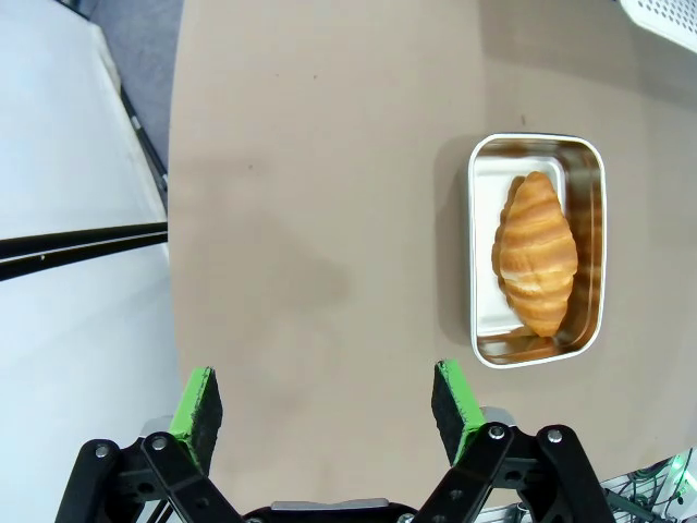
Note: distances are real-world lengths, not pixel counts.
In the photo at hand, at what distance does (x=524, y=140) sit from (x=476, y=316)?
153 millimetres

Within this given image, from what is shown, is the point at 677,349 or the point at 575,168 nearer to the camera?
the point at 575,168

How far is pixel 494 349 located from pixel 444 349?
47 millimetres

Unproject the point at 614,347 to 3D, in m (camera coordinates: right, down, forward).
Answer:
(0.294, 0.088, 0.362)

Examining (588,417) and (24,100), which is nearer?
(588,417)

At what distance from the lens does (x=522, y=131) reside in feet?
1.061

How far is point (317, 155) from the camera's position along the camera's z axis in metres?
0.327

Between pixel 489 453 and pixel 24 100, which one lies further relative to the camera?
pixel 24 100

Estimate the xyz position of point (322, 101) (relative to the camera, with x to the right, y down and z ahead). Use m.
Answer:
(-0.022, -0.142, 0.319)

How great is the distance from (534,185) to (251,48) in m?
0.276

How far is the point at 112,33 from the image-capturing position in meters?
1.110

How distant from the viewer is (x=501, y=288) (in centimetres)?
34.4

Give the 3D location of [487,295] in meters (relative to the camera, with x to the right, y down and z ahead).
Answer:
(0.127, 0.026, 0.346)

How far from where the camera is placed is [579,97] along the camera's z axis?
1.039ft

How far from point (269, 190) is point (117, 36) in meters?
1.364

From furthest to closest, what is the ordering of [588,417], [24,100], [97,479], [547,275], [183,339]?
[24,100]
[588,417]
[183,339]
[547,275]
[97,479]

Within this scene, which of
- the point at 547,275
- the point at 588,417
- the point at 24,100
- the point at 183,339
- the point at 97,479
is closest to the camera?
the point at 97,479

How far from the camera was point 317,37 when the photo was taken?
30.9cm

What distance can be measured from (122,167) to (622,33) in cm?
124.0

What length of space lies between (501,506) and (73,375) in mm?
733

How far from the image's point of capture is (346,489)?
0.385 m

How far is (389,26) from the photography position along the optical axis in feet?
1.008

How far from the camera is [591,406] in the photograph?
1.228ft
